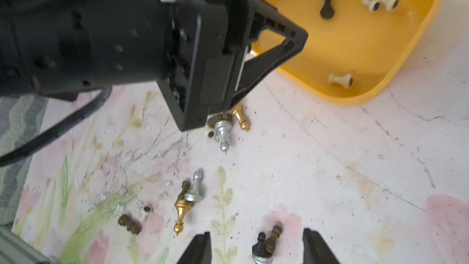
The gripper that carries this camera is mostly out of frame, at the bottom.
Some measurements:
sideways move to the silver pawn at [191, 196] ... Left: 0.09 m
the silver pawn at [191, 196] camera depth ... 0.35 m
